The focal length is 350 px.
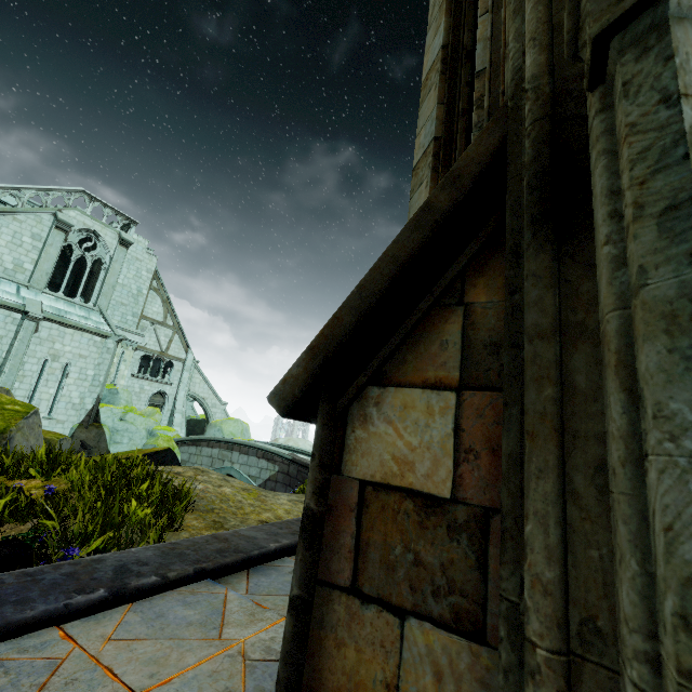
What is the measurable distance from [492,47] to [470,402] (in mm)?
1531

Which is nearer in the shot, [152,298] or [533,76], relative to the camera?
[533,76]

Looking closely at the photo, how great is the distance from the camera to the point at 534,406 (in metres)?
0.69

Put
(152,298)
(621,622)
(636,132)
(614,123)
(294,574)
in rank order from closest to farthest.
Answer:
(621,622) → (636,132) → (614,123) → (294,574) → (152,298)

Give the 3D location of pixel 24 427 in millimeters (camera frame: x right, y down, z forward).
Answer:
(-7078, 1796, 7613)

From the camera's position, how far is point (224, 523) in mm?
4805

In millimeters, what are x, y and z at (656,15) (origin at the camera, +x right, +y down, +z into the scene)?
(530, -564, 590)

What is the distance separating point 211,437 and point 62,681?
782 inches

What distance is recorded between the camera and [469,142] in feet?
10.6

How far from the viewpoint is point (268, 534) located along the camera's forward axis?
156 inches

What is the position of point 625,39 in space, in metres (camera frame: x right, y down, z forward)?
(0.51, -0.56, 0.63)

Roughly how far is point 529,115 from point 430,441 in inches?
36.5

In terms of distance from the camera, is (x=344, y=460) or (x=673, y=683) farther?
(x=344, y=460)

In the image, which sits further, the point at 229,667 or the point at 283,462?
the point at 283,462

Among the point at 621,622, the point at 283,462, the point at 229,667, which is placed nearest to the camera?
the point at 621,622

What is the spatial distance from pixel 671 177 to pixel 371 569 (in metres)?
1.12

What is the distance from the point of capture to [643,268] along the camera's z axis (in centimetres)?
52

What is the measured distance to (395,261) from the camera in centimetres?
120

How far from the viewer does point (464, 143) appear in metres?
3.13

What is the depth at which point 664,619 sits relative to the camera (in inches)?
17.1

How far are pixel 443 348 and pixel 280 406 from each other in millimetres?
608

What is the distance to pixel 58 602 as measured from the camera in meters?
2.05

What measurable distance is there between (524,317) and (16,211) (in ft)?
83.4
